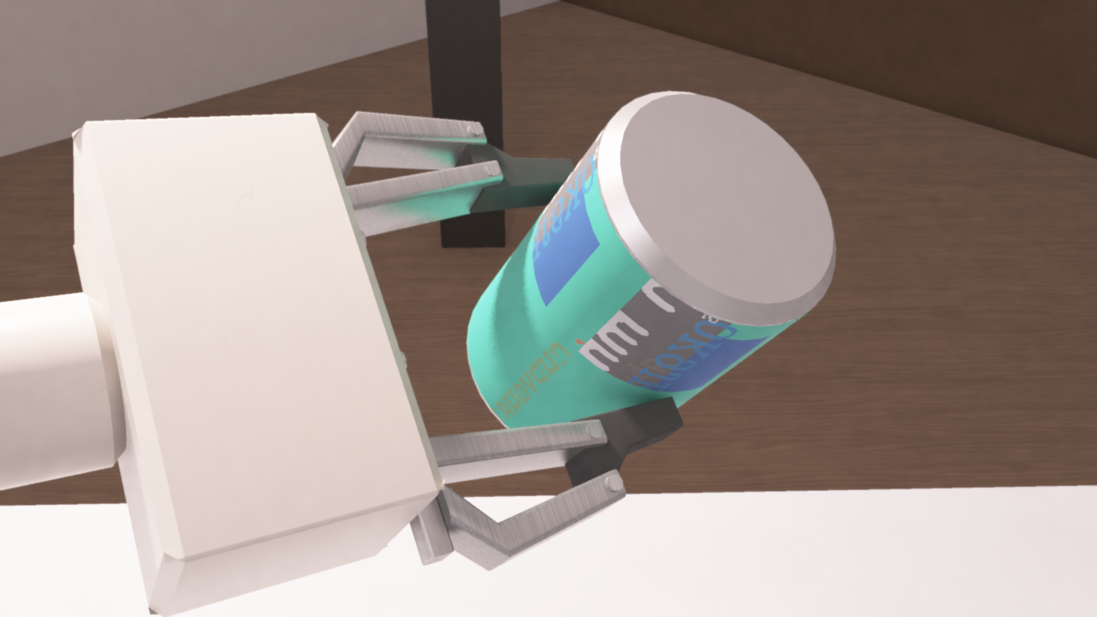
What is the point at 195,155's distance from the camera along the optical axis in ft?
0.718

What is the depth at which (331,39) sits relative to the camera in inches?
117.81

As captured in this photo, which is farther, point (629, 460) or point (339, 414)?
point (629, 460)

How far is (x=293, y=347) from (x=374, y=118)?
0.297 ft

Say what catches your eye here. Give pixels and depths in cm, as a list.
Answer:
- can (653, 265): 22.8 cm

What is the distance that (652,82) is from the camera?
291.1 centimetres

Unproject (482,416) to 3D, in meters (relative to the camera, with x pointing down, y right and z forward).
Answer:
(0.184, -0.113, 1.596)

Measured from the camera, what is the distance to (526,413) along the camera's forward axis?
297 millimetres

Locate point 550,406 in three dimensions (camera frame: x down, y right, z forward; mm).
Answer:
(30, 1, 288)

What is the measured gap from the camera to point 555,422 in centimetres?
29.3

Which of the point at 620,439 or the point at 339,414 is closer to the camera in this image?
the point at 339,414

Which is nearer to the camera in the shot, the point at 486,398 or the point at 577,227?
the point at 577,227

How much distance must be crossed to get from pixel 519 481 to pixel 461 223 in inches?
28.92

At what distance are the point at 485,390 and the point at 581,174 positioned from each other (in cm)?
9.0

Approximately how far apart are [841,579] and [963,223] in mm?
1955

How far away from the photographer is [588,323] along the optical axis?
254mm

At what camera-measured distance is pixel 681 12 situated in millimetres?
3245

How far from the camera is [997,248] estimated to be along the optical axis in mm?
2075
